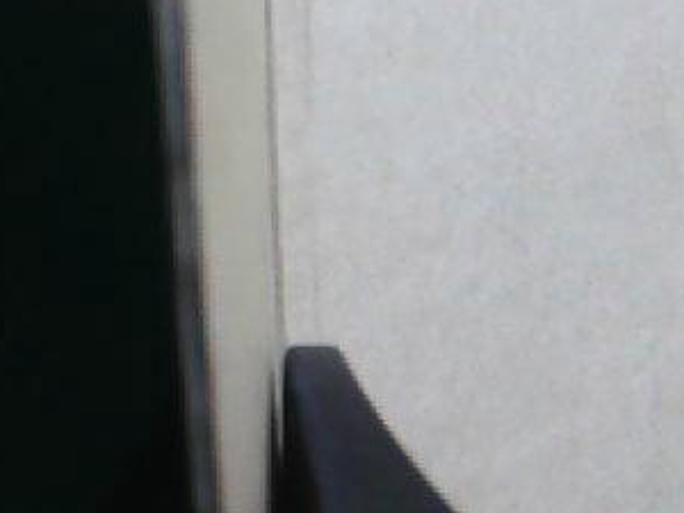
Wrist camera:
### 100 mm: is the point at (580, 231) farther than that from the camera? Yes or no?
Yes.

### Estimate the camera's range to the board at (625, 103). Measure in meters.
0.20 m.

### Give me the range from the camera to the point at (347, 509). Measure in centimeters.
9 cm.

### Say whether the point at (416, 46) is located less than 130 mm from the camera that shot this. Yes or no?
No.

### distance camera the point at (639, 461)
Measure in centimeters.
23 cm.

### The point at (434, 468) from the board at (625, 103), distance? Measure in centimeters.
7 cm.

